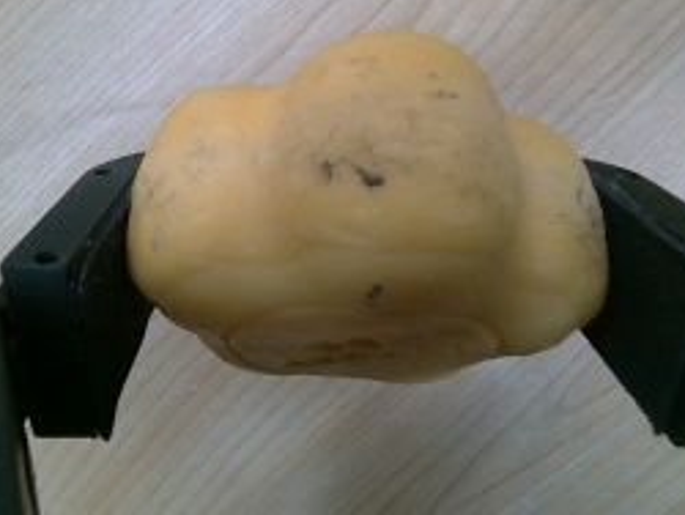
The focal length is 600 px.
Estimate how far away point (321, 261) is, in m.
0.07
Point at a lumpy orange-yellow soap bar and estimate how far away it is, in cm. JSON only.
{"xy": [365, 242], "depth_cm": 6.3}
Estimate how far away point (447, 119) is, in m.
0.06
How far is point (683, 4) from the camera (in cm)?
15.5
